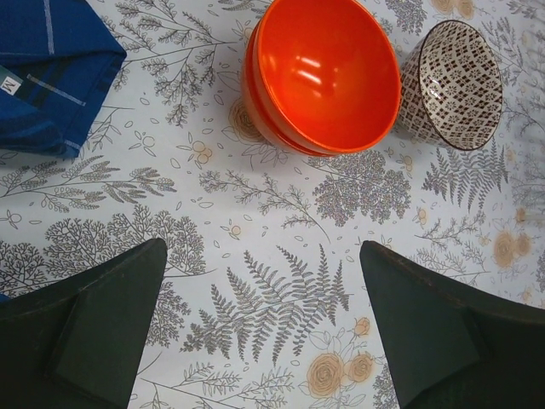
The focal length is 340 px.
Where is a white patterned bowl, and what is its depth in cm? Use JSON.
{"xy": [451, 85], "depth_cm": 34.5}
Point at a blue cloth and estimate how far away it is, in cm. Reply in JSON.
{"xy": [43, 77], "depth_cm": 21.1}
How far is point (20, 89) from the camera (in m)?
0.20
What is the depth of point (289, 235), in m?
0.29
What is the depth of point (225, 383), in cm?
26.4
